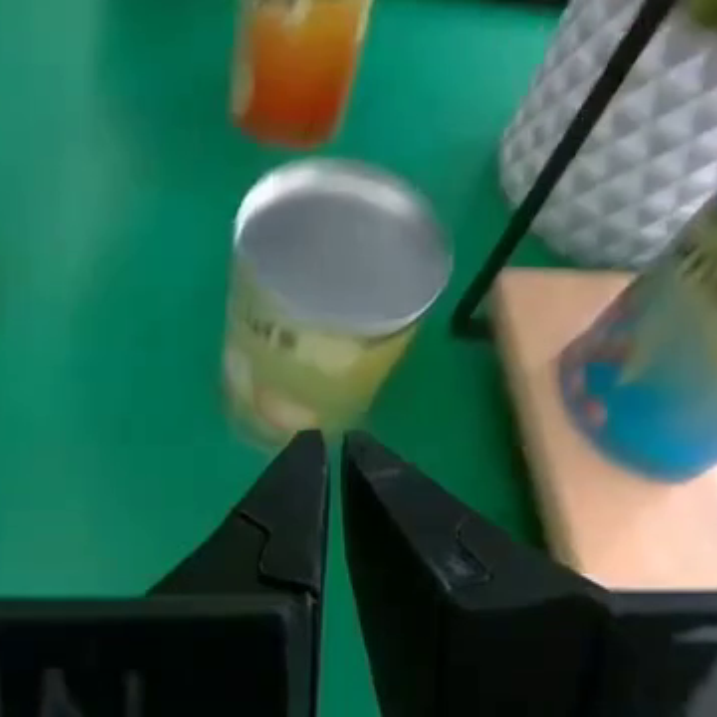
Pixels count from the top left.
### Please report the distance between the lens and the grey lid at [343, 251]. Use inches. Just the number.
8.0

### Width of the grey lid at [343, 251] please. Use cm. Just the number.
6.6

